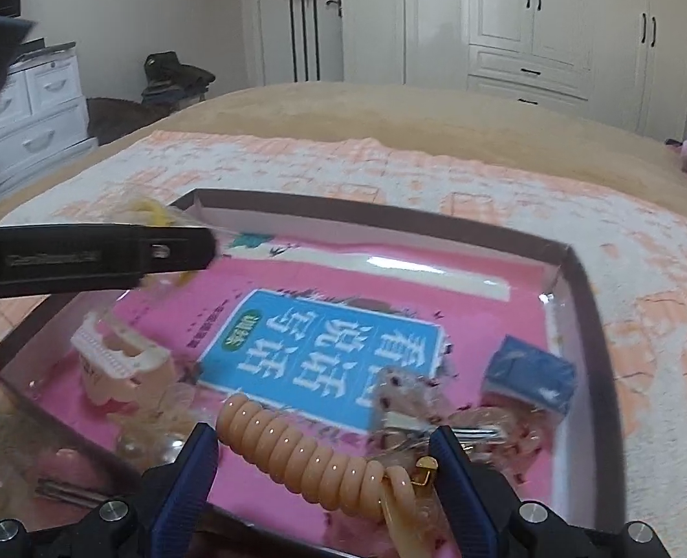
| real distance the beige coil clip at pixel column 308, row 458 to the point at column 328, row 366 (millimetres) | 101 |
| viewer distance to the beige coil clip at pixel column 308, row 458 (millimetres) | 96 |
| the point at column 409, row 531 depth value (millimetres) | 87 |
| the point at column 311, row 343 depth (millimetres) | 210 |
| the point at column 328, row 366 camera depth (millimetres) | 197 |
